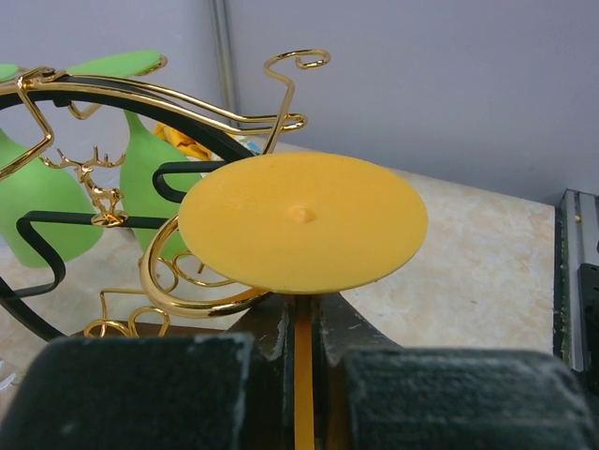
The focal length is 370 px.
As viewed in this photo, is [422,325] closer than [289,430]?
No

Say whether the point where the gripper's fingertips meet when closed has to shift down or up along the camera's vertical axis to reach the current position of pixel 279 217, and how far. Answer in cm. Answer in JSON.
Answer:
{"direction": "up", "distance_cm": 2.2}

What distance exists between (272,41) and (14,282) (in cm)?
62.5

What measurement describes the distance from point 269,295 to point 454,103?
25.85 inches

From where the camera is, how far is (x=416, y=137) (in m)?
0.72

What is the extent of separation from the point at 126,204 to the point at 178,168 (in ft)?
0.43

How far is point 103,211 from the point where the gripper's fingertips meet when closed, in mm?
159

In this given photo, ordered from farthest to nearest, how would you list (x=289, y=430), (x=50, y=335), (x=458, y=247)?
(x=458, y=247), (x=50, y=335), (x=289, y=430)

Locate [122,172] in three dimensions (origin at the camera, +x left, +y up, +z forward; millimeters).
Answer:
(156, 46, 312)

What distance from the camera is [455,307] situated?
43.3 centimetres

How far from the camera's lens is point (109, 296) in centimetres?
44.9

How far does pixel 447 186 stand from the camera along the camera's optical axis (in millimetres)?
658

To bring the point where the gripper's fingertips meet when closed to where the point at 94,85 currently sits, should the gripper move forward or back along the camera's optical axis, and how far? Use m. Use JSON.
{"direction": "forward", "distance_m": 0.031}

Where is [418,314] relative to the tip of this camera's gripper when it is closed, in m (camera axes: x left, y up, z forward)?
(-0.133, -0.084, 0.276)

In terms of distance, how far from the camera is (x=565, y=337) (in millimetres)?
397

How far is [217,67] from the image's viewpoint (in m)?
0.84

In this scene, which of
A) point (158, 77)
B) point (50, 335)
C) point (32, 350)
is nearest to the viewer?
point (50, 335)

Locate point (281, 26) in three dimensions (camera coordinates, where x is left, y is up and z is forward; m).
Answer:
(0.047, 0.401, 0.734)

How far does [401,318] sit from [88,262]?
419 mm

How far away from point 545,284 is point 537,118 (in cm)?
30.0

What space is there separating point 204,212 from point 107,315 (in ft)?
1.28

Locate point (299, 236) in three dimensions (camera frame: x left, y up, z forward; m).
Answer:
(0.001, -0.003, 0.103)

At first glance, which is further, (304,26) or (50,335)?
(304,26)

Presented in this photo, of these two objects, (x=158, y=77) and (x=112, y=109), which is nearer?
(x=112, y=109)

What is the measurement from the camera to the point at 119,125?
666 millimetres

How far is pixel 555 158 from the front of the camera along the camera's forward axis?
2.030 feet

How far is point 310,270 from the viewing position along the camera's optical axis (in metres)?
0.09
